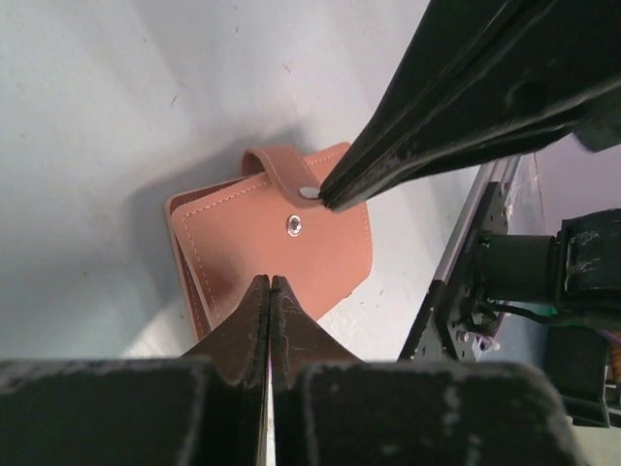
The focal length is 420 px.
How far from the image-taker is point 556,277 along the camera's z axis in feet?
1.19

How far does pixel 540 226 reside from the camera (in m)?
0.69

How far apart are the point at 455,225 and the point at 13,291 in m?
0.36

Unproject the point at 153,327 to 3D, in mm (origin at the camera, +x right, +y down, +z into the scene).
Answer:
(-57, 34, 145)

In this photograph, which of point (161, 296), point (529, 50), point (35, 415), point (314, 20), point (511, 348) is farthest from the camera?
point (511, 348)

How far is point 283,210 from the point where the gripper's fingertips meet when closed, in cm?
3.4

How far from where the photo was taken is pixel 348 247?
19.9 cm

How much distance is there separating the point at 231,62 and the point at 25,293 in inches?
4.66

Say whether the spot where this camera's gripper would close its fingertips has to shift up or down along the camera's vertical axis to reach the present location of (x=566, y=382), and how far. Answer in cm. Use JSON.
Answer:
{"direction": "down", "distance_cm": 21.9}

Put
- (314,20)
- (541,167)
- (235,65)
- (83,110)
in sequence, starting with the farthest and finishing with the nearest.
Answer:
(541,167)
(314,20)
(235,65)
(83,110)

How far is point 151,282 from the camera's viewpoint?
0.14 metres

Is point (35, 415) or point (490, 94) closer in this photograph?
point (35, 415)

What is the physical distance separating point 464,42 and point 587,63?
26mm

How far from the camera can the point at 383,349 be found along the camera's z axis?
285 mm

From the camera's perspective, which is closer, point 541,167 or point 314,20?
point 314,20

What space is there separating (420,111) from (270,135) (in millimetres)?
94

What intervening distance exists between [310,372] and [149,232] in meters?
0.12

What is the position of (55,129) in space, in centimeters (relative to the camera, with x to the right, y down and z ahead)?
(-7.6, -3.1, 11.8)

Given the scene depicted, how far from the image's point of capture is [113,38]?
132mm

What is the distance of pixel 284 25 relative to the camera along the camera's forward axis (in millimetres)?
200

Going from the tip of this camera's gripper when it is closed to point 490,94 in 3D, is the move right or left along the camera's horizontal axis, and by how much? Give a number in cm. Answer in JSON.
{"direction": "right", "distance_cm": 5.5}

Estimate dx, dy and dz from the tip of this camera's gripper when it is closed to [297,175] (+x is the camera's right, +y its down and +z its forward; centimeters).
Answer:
(0.9, -4.1, 1.4)

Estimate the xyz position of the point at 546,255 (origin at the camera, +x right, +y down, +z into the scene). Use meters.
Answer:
(0.199, 0.019, 0.369)

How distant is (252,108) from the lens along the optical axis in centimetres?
18.4

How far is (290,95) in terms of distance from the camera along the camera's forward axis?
0.670ft

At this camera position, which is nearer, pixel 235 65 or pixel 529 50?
pixel 529 50

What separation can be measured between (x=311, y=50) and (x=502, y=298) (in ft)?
0.97
